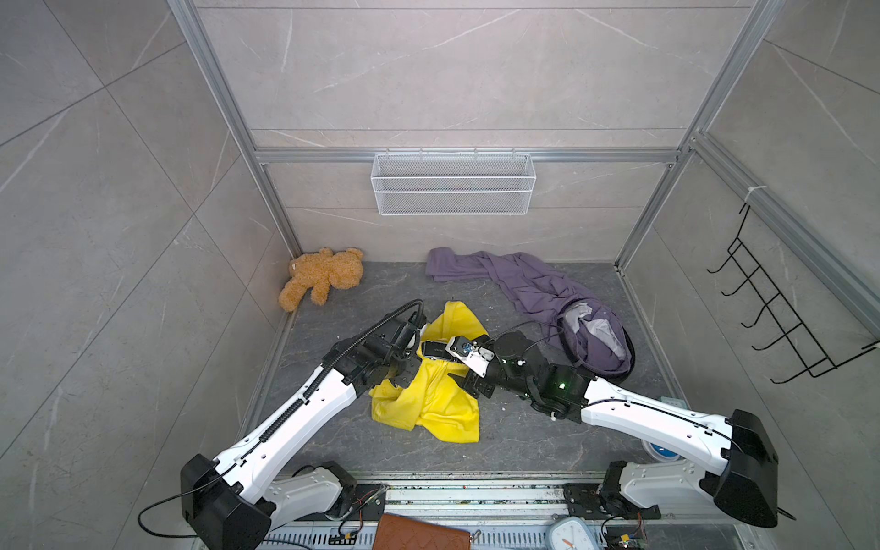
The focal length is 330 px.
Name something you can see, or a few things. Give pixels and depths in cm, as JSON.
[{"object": "black wire hook rack", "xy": [789, 343], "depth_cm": 64.3}, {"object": "white wire mesh basket", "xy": [400, 189], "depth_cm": 95.3}, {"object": "white clock at bottom", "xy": [564, 533], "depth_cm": 69.4}, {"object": "brown teddy bear", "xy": [317, 272], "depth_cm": 107.6}, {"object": "brown leather wallet", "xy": [394, 531], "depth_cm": 69.5}]
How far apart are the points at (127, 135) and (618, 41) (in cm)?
100.3
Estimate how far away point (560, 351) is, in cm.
100.4
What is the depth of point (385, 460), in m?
0.813
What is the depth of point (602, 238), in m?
1.182
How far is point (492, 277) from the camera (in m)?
1.166
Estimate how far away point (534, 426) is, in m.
0.864
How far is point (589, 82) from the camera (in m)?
0.807
